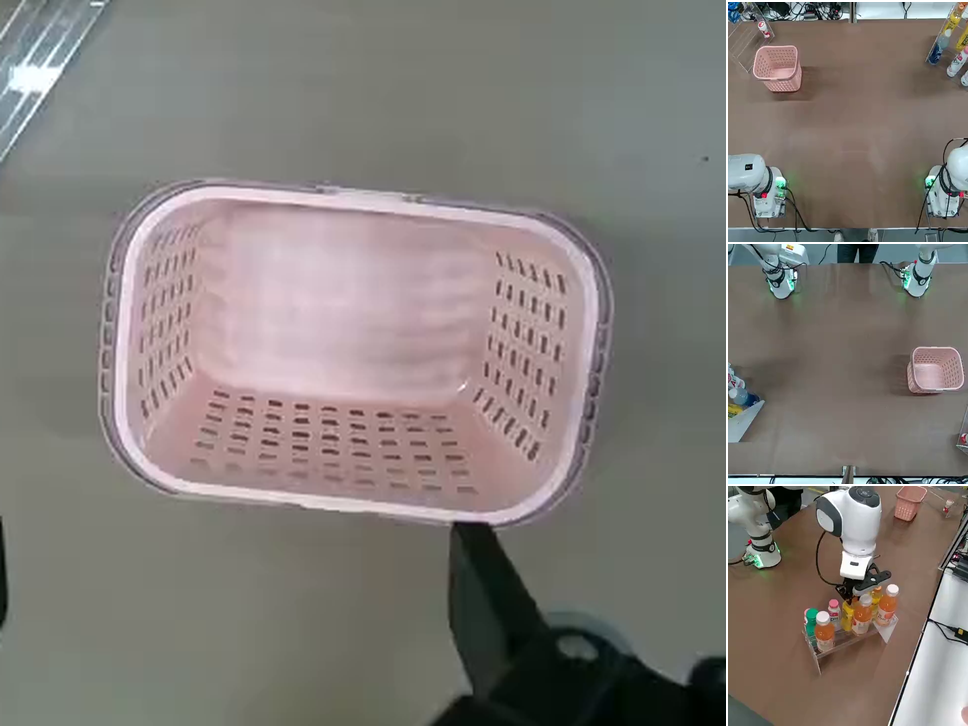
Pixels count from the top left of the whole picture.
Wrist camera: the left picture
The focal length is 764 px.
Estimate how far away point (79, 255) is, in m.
0.63
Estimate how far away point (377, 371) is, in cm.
63.1
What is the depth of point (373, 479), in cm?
50.8
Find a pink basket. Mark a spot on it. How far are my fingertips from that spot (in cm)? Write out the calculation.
Where the fingertips would meet: at (232, 532), depth: about 15.6 cm
Pink basket: at (328, 444), depth: about 55.9 cm
Forward = object depth - fingertip depth = 55.9 - 15.6 = 40.3 cm
Right of the fingertips: about 5.0 cm
Down from the fingertips: about 6.6 cm
Total distance = sqrt(forward^2 + right^2 + down^2) = sqrt(40.3^2 + 5.0^2 + 6.6^2) = 41.1 cm
